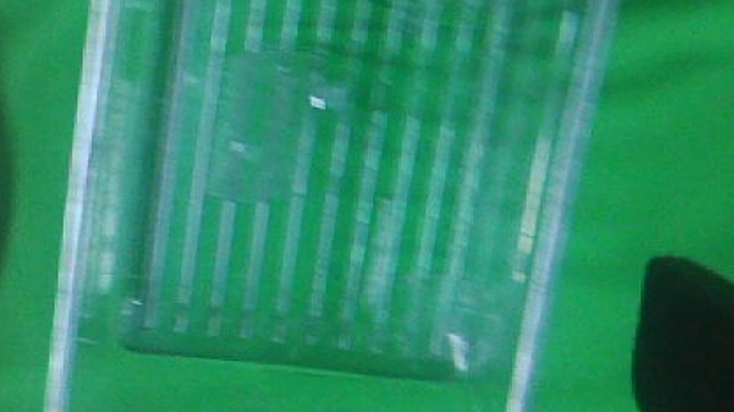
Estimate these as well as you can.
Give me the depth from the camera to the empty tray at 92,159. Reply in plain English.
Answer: The empty tray at 92,159 sits about 28.7 centimetres away.
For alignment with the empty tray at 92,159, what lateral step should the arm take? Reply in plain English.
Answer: Something like 5.9 centimetres to the left.
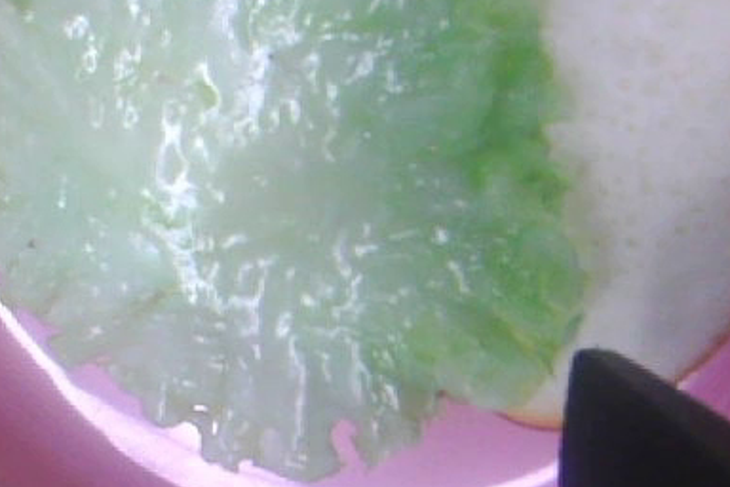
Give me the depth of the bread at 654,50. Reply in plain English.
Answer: The bread at 654,50 sits about 12.8 centimetres away.
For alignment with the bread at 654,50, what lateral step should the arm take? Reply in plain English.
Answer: Something like 5.6 centimetres to the right.
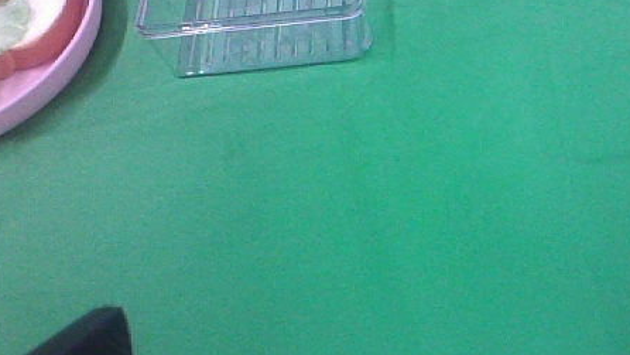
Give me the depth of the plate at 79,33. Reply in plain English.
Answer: The plate at 79,33 sits about 43.2 centimetres away.
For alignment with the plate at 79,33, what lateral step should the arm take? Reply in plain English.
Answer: Something like 18.0 centimetres to the left.
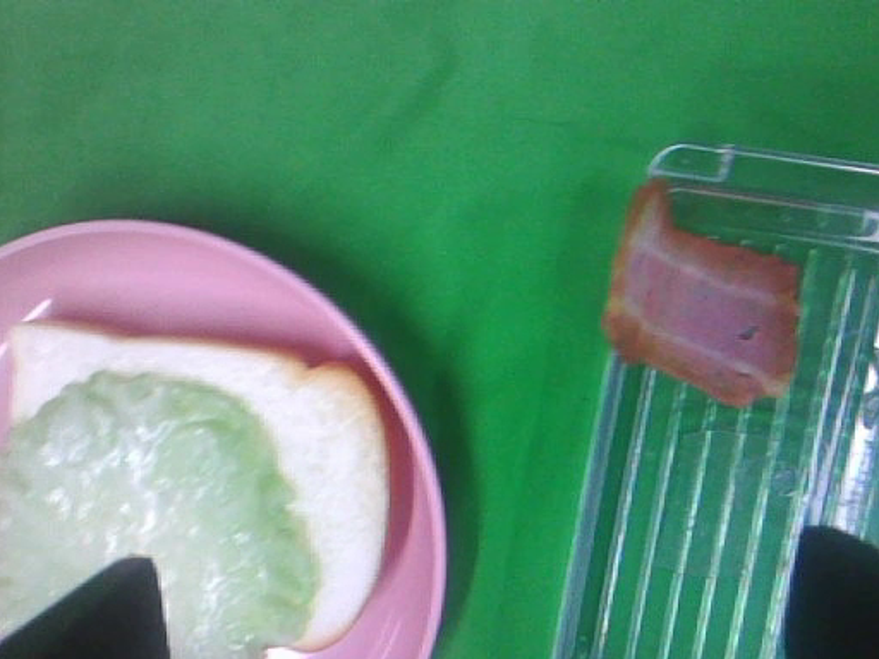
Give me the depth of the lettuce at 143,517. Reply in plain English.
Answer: The lettuce at 143,517 sits about 28.4 centimetres away.
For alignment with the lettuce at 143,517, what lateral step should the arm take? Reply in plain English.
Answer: Something like 10.1 centimetres to the left.
